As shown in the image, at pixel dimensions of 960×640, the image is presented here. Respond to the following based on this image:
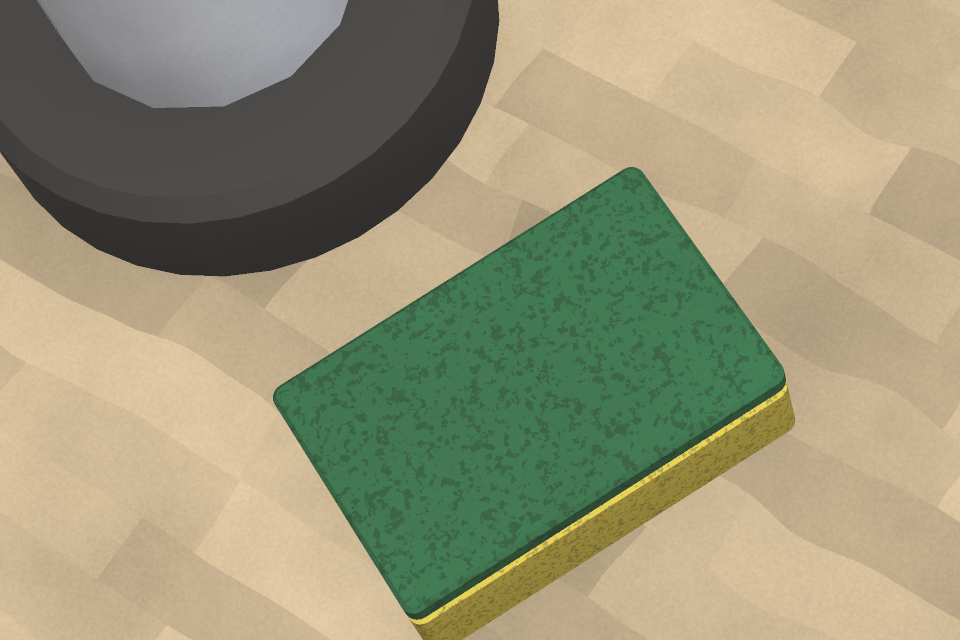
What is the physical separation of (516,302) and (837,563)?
81mm

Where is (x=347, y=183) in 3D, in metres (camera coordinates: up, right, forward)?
(0.028, -0.027, 0.615)

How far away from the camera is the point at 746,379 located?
58.1 cm

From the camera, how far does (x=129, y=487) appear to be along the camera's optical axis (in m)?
0.63

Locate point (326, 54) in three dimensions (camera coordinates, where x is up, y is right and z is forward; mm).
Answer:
(54, -31, 618)

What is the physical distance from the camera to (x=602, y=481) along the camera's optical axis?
57.8 centimetres

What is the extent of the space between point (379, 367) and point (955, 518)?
0.12 meters

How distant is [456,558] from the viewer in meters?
0.58

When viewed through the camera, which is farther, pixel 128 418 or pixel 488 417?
pixel 128 418

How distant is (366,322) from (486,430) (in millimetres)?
56

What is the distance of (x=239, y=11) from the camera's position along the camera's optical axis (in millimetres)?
590

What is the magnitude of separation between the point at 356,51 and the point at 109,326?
8.1 cm

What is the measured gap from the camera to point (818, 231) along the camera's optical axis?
62.2cm

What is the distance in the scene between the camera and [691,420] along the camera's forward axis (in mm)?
580

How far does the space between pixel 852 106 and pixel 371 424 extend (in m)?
0.12

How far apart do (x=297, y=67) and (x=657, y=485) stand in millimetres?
114

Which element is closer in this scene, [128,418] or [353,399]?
[353,399]

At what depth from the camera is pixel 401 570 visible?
579mm

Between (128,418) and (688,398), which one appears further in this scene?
(128,418)

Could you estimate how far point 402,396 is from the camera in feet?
1.94

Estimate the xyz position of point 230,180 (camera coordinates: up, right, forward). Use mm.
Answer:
(28, -50, 611)
